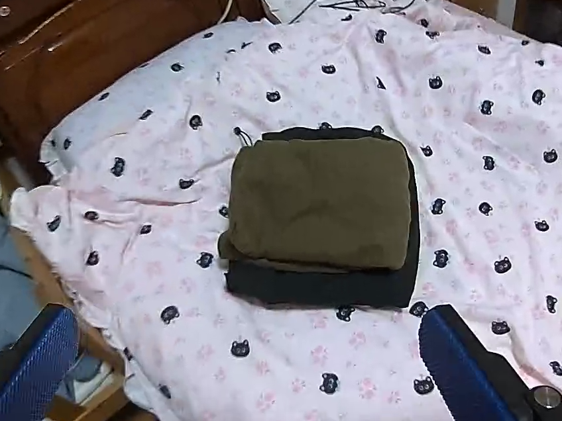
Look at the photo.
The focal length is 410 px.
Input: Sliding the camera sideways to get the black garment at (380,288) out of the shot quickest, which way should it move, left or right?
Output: left
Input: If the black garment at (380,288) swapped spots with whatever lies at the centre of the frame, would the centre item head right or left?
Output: right
